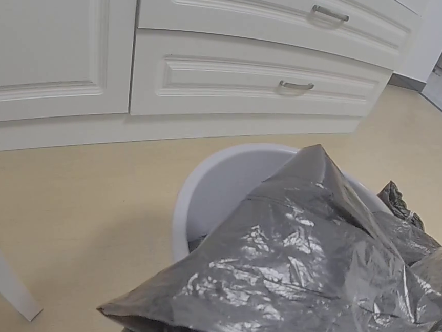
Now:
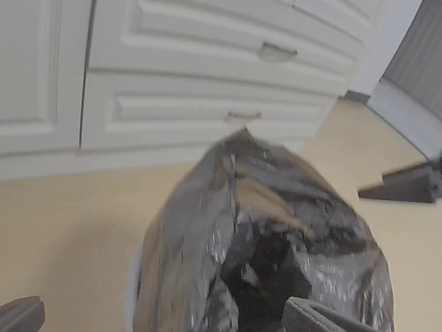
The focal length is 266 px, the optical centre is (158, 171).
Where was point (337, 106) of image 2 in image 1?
[391, 88]
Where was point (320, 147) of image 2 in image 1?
[375, 130]
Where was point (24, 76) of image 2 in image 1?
[75, 37]
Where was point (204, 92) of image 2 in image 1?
[254, 57]
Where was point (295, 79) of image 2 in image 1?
[348, 49]
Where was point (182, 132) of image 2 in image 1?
[233, 101]
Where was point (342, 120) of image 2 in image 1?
[397, 106]
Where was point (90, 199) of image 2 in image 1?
[138, 166]
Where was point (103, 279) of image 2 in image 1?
[148, 243]
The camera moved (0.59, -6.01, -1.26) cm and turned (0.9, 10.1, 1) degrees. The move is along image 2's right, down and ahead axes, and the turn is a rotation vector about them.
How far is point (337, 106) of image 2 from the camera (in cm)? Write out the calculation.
In image 1: (391, 88)
Lens distortion: too large to triangulate
Depth by eye: about 158.1 cm
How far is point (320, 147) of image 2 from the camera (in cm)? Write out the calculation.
In image 1: (375, 130)
Lens distortion: too large to triangulate
Depth by eye: about 103.1 cm
